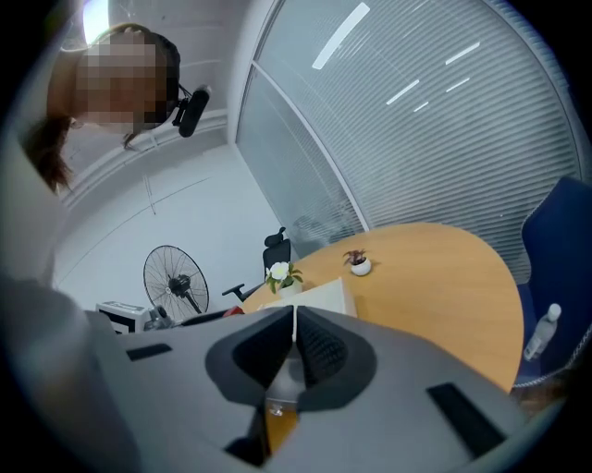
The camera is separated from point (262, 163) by 53.7 in.
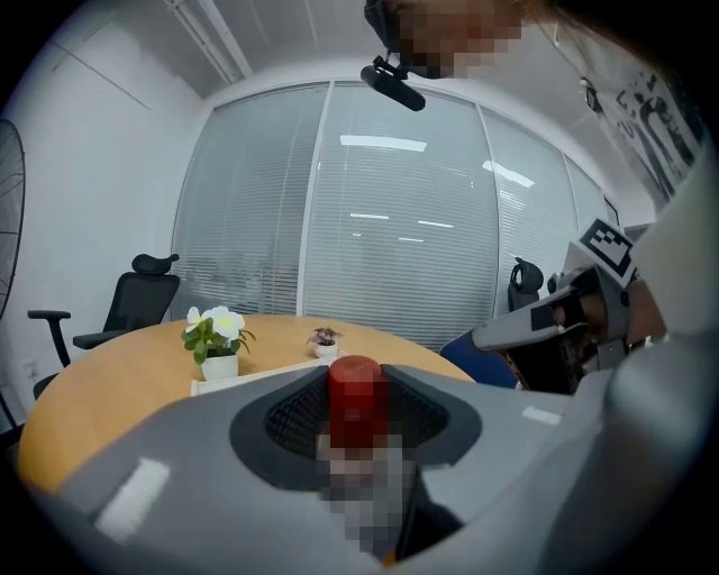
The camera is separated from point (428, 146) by 29.5 in.
